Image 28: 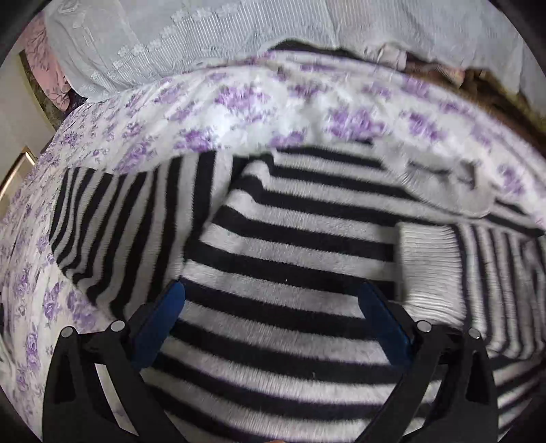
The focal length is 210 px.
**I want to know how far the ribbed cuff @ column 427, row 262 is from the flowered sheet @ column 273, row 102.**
~23.4 cm

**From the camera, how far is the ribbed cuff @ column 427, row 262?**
~10.5 cm

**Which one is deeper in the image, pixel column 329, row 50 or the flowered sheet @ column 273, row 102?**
Pixel column 329, row 50

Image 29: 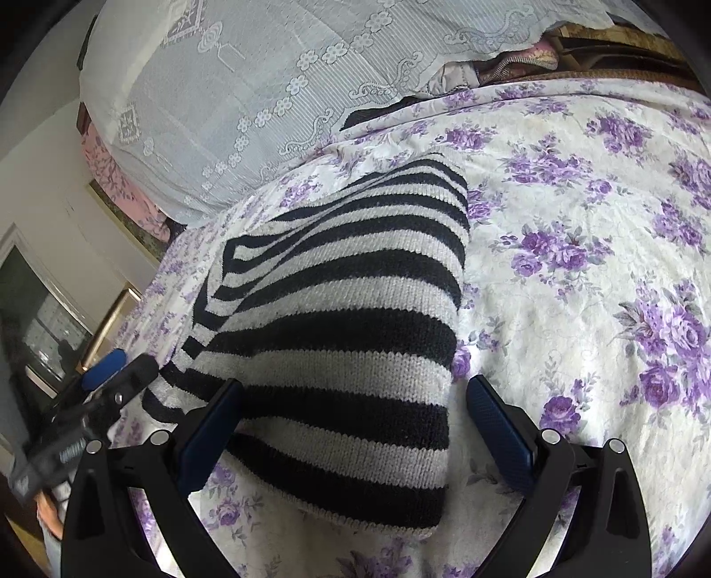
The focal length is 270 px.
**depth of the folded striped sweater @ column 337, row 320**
~9.6 cm

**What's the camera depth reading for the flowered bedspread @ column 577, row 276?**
~9.3 cm

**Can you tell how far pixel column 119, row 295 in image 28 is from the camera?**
~11.1 cm

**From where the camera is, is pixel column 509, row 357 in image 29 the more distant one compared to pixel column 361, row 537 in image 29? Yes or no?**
Yes

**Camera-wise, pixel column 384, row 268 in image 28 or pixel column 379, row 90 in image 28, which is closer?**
Pixel column 384, row 268 in image 28

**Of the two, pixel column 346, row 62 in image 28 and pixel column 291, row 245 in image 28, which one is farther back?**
Pixel column 346, row 62 in image 28

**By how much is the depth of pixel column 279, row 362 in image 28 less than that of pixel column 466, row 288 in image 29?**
3.2 cm

